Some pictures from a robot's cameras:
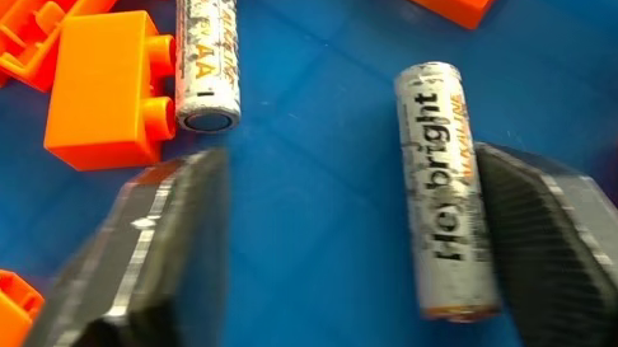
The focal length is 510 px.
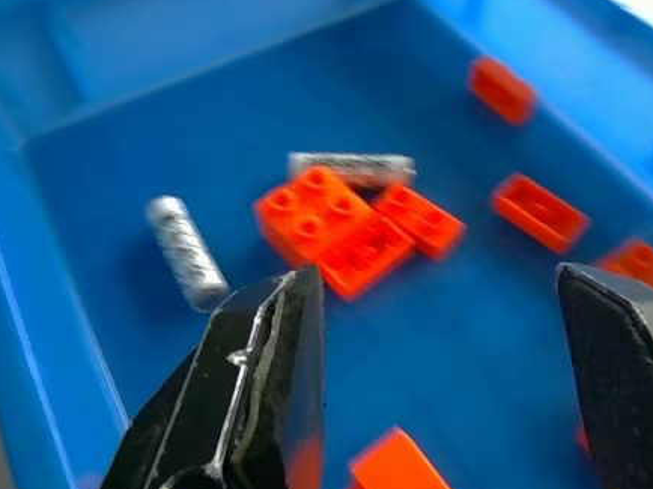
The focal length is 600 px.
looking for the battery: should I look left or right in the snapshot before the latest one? right
